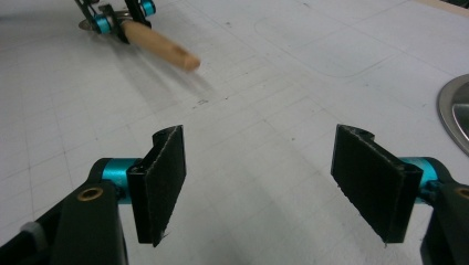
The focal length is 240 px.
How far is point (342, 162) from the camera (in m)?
0.10
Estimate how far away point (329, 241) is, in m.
0.13
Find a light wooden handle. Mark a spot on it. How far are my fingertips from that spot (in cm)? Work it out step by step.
Where the fingertips would meet: pixel (253, 146), depth ≈ 11.2 cm
Light wooden handle: pixel (141, 35), depth ≈ 23.1 cm
Ahead = object depth - fingertip depth = 23.1 - 11.2 = 11.9 cm
Right of the fingertips ≈ -9.8 cm
Down from the fingertips ≈ -10.0 cm
Total distance = sqrt(ahead^2 + right^2 + down^2) = sqrt(11.9^2 + (-9.8)^2 + (-10.0)^2) = 18.4 cm
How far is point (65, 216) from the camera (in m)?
0.06
